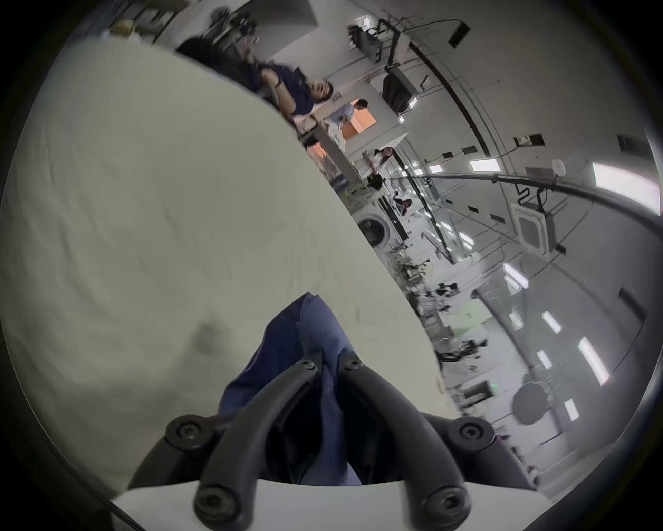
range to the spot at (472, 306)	500.7 cm
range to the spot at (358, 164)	353.1 cm
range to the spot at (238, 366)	14.8 cm
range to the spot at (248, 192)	29.2 cm
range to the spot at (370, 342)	42.2 cm
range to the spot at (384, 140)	571.1 cm
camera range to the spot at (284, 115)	103.6 cm
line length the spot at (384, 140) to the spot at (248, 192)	711.9 cm
